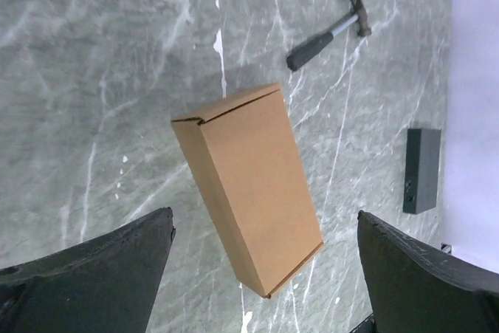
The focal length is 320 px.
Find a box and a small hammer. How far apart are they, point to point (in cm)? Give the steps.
Box: at (235, 136), depth: about 26.0 cm
Small hammer: at (306, 52), depth: about 36.4 cm
Offset across the image: about 13.0 cm
Depth offset = 36.4 - 26.0 = 10.4 cm
Straight-line distance = sqrt(offset across the image^2 + depth offset^2) = sqrt(13.0^2 + 10.4^2) = 16.6 cm
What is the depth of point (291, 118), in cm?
37.4
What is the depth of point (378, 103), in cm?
50.4
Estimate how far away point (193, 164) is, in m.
0.280
